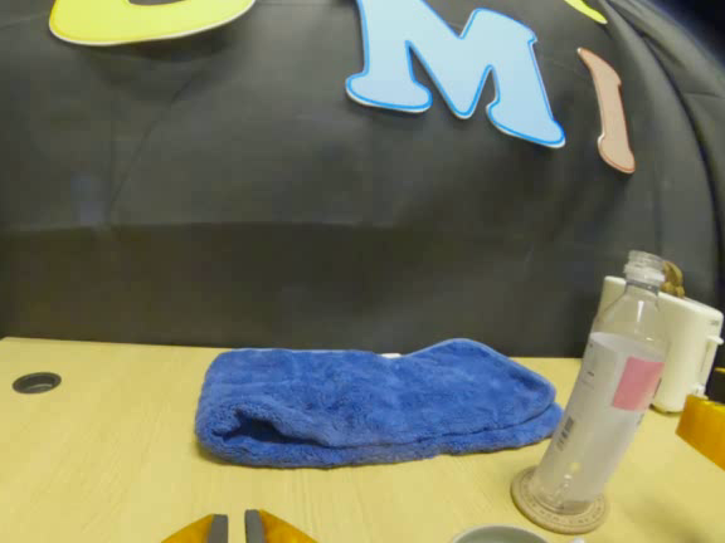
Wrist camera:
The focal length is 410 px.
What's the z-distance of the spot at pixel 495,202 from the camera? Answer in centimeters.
61.4 cm
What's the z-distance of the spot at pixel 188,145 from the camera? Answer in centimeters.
48.4 cm
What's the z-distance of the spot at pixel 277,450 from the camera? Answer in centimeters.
28.2 cm
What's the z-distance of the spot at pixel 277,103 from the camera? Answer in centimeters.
51.3 cm
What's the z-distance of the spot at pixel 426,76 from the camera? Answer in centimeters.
56.7 cm
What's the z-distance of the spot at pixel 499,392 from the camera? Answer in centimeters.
41.3 cm
